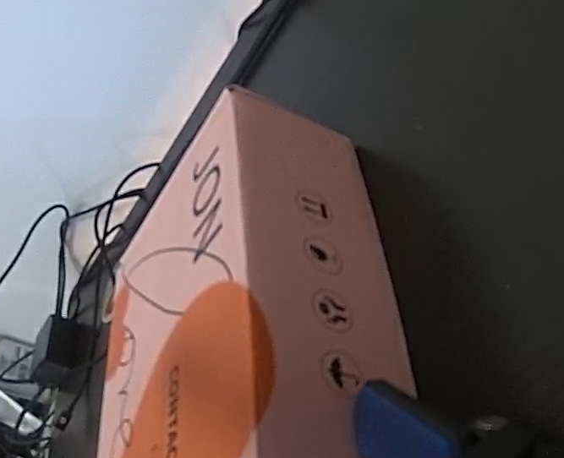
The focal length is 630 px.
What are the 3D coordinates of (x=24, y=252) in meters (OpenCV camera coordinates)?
(-0.272, 0.025, 0.627)

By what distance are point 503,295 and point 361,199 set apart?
68mm

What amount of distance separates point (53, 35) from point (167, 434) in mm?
388

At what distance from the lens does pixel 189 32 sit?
18.05 inches

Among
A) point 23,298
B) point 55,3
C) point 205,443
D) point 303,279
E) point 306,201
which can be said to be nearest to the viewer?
point 205,443

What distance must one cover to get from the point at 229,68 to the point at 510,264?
0.32 m

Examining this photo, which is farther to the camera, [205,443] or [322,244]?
[322,244]

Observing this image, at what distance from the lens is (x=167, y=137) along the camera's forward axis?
20.89 inches

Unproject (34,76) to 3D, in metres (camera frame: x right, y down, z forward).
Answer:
(-0.199, -0.127, 0.475)

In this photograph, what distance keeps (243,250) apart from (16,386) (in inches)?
26.61

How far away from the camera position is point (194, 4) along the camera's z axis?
0.44 m

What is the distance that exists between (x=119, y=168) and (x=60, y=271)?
0.15 metres

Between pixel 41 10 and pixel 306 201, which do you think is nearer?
pixel 306 201

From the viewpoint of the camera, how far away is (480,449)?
0.278 ft

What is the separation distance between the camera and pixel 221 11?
44.6 cm

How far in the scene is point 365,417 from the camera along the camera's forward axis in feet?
0.42

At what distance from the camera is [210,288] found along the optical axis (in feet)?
0.55

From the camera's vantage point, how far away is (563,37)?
0.553 ft

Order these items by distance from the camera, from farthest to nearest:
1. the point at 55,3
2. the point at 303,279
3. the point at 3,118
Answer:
1. the point at 3,118
2. the point at 55,3
3. the point at 303,279

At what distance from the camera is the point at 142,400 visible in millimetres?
180

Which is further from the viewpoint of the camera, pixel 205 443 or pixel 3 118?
pixel 3 118

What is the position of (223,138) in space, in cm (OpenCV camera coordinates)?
(-1.8, -2.9, 19.7)

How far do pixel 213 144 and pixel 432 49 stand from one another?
9.4 cm
